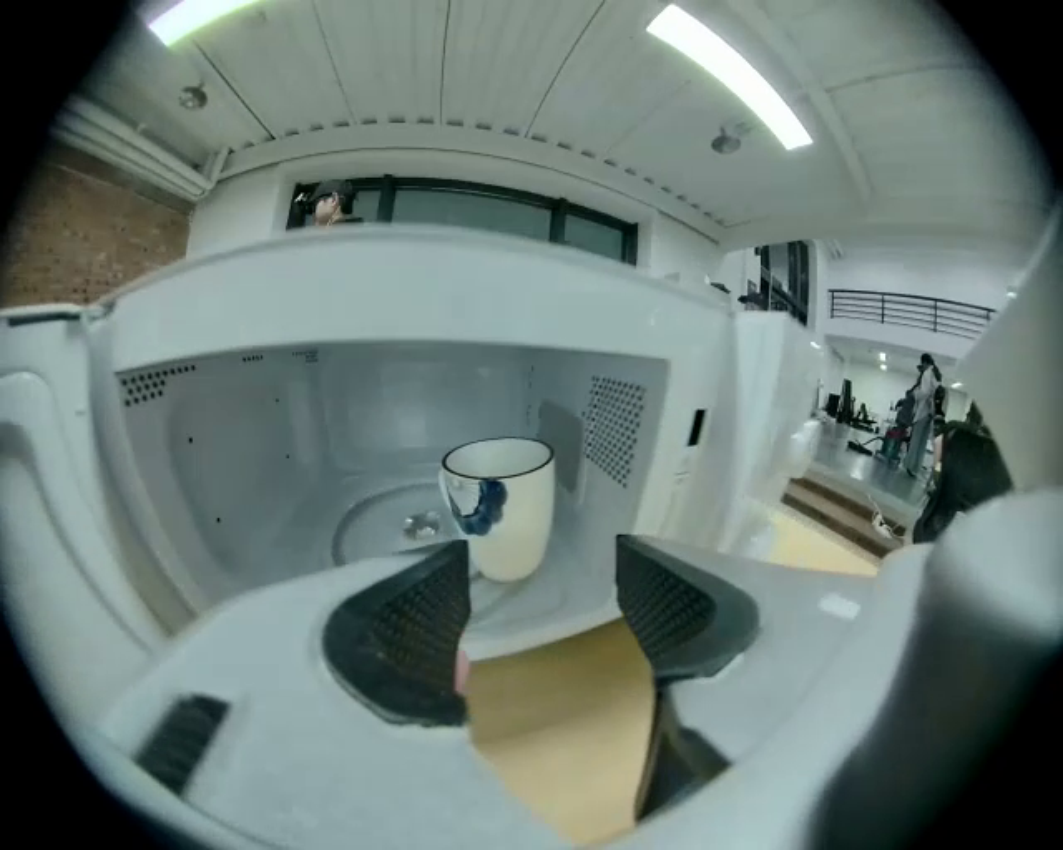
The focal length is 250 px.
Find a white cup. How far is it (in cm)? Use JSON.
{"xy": [495, 485], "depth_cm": 13.5}
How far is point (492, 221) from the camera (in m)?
1.992
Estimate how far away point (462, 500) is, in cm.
14.1
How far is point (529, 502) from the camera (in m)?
0.145
